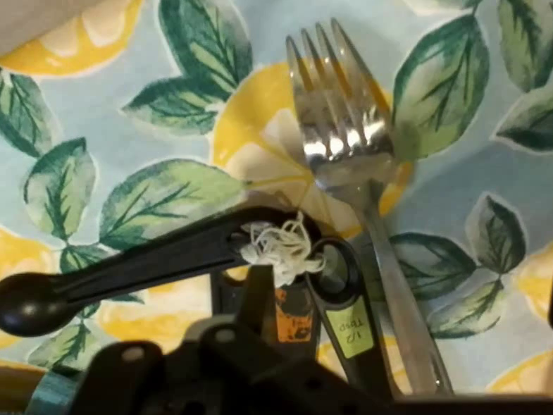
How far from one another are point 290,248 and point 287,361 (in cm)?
9.6

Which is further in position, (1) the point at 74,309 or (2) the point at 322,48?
(1) the point at 74,309

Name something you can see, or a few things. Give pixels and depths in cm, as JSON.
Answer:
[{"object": "spoons", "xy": [186, 250], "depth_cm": 20.6}, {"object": "fork", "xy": [354, 164], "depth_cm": 18.4}]

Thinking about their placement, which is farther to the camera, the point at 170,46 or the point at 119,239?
the point at 119,239

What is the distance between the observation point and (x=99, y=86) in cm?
18.9

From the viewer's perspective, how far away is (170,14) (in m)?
0.178

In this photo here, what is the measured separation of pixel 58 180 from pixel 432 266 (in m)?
0.153

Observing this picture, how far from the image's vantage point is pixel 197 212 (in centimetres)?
20.8

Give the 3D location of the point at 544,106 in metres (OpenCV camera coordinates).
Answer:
(0.099, -0.037, 0.184)

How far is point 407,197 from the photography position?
0.660ft

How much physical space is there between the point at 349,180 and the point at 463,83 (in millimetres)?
54

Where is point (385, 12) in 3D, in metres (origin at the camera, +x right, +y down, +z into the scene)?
(0.037, -0.066, 0.174)

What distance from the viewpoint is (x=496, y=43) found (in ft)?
0.579

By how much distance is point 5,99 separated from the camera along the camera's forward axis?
0.193 meters

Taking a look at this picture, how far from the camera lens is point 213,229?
20.1 cm

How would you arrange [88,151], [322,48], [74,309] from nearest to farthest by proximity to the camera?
[322,48]
[88,151]
[74,309]

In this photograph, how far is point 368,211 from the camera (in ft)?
0.647

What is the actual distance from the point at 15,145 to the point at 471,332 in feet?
0.664
